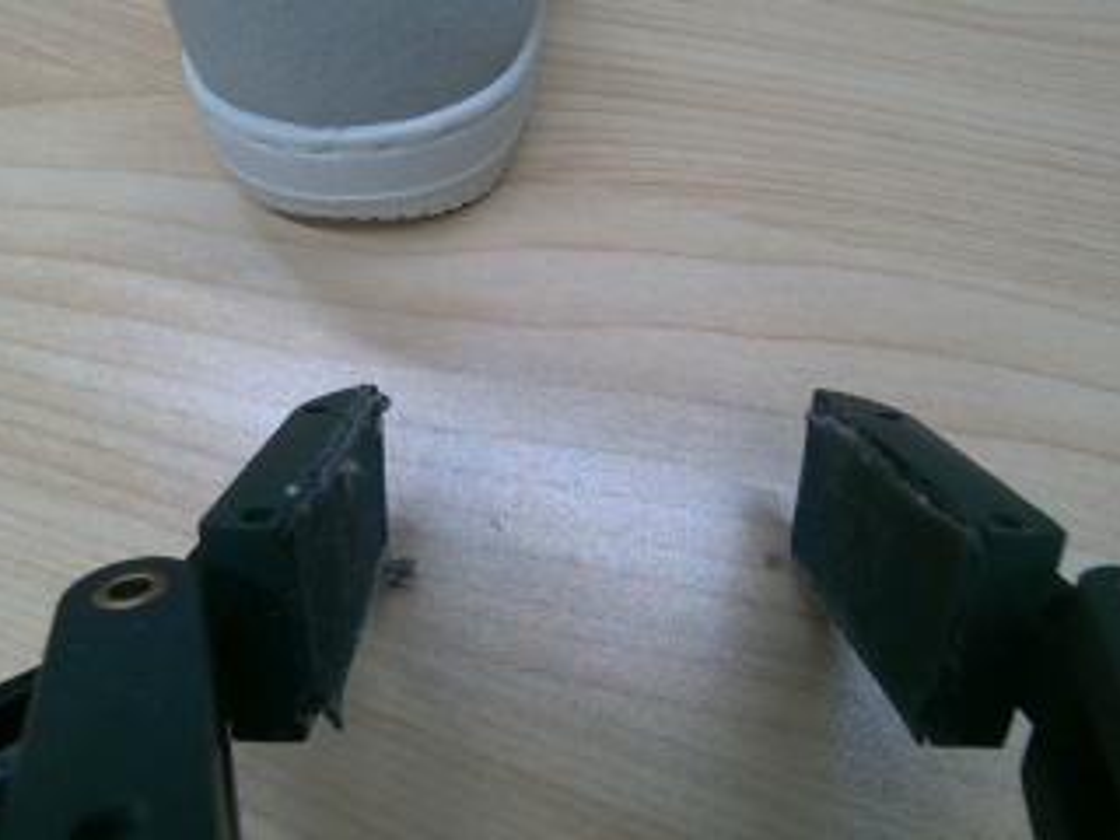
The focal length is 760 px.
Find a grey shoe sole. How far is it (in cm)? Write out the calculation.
Position in the image: (390, 169)
Edge pixels: (220, 152), (531, 103)
Span in pixels = sqrt((531 - 220)**2 + (152 - 103)**2) = 315 px
Real span ~ 5.2 cm
Depth = focal length * real span / span in pixels = 760 * 5.2 / 315 = 12.5 cm
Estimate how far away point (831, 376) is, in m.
0.120
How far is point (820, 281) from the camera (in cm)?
12.9
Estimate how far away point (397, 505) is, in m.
0.108
